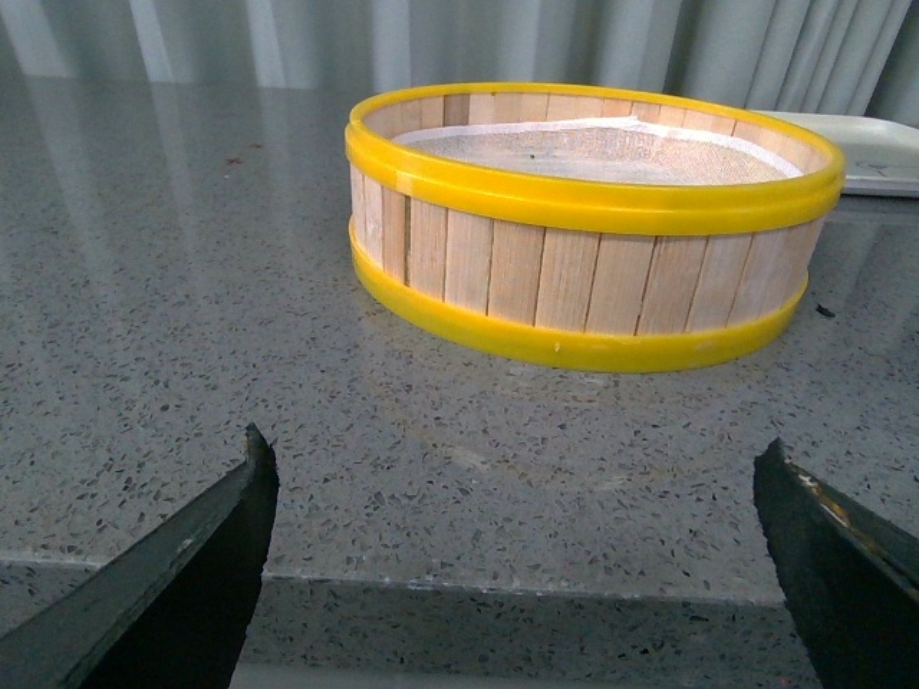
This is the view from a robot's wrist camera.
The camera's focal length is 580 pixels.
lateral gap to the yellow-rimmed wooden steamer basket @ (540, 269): Right by 1.9 cm.
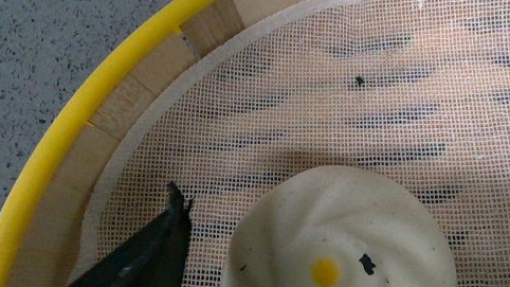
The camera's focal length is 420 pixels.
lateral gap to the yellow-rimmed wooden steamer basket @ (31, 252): Left by 7.9 cm.
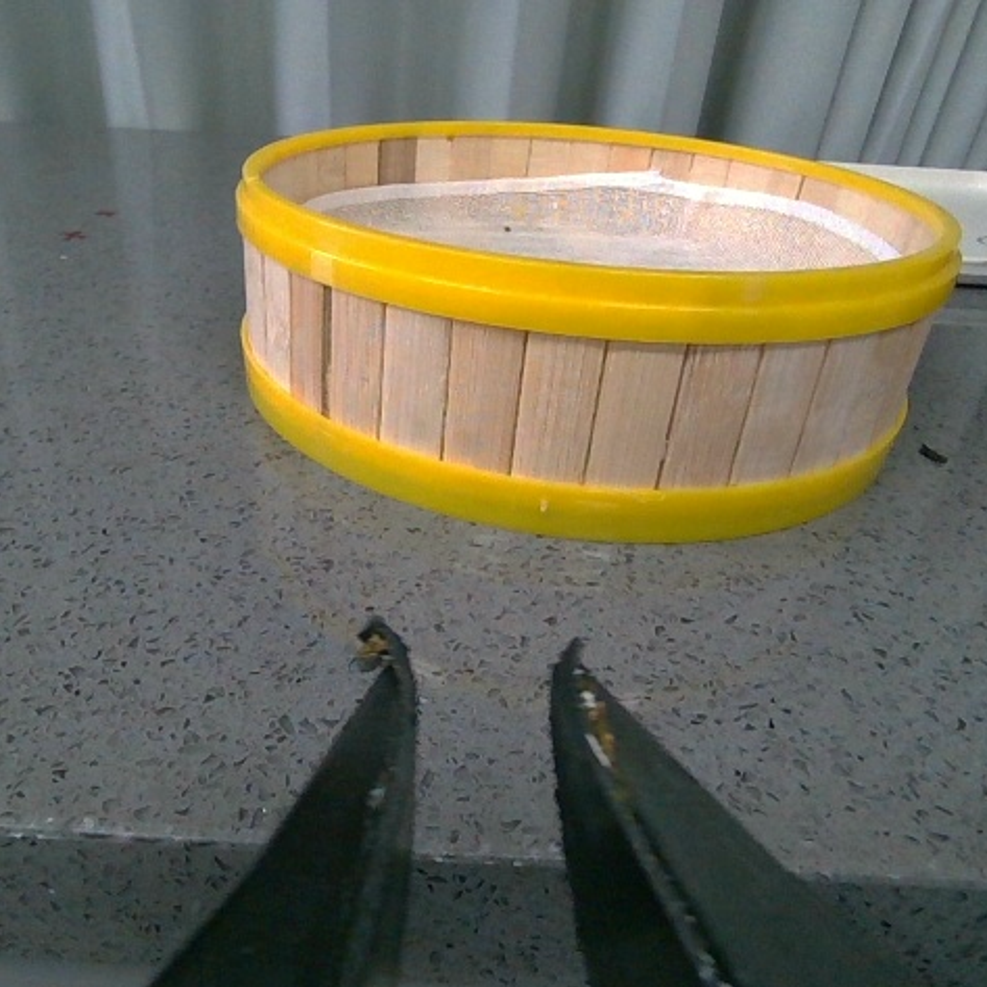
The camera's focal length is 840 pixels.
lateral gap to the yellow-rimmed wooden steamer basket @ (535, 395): Right by 2.3 cm.
